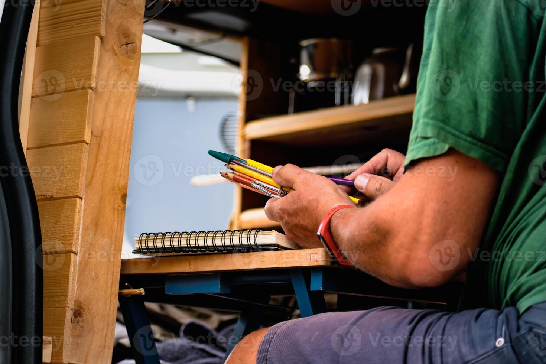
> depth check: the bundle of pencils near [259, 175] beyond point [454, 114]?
Yes
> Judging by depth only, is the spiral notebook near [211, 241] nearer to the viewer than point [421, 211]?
No
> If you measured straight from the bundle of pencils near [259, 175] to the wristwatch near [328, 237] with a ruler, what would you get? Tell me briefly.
approx 16.5 centimeters
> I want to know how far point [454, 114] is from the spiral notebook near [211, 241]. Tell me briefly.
Best guess: 31.7 centimeters.
